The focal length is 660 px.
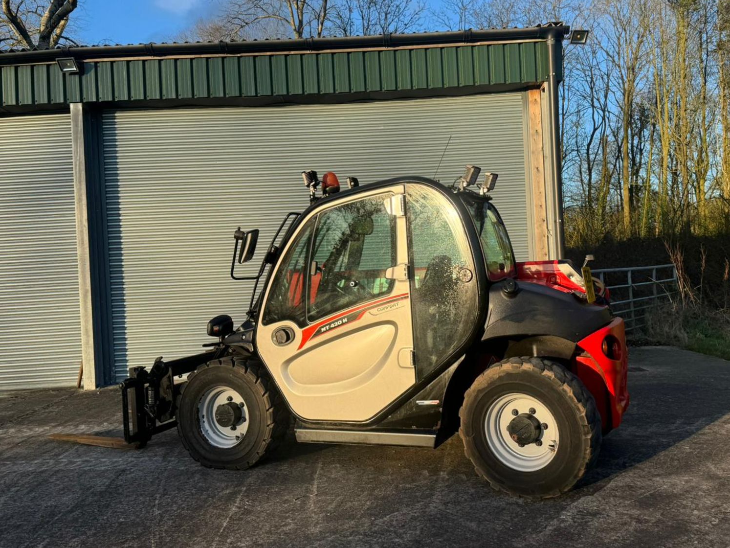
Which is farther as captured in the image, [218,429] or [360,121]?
[360,121]

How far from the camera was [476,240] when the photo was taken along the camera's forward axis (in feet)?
14.8

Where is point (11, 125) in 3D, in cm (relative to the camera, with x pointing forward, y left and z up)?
(1006, 532, 224)

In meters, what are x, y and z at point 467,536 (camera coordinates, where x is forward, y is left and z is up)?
(3.80, -0.59, -1.52)

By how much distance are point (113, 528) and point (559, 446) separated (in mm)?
2887

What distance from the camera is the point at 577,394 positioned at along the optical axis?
413 centimetres

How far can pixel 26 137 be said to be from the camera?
10.1 m

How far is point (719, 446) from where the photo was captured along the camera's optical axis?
5278mm

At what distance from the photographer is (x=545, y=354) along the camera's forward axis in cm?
456

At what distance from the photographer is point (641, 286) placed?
48.2ft

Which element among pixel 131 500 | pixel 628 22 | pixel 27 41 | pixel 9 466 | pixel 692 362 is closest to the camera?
pixel 131 500

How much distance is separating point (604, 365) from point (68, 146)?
8.62 metres

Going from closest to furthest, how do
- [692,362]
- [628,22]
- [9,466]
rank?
1. [9,466]
2. [692,362]
3. [628,22]

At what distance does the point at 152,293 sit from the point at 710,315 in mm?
9991

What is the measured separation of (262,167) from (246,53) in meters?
1.64

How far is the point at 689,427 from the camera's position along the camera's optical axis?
5890mm

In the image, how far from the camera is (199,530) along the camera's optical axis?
4.12m

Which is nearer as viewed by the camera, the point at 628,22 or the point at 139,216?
the point at 139,216

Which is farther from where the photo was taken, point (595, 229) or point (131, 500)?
point (595, 229)

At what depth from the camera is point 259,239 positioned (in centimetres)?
967

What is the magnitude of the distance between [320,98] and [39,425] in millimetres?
5784

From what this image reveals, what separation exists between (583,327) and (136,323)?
24.0ft

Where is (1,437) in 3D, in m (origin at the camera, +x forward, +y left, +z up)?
(7.10, 3.85, -1.73)
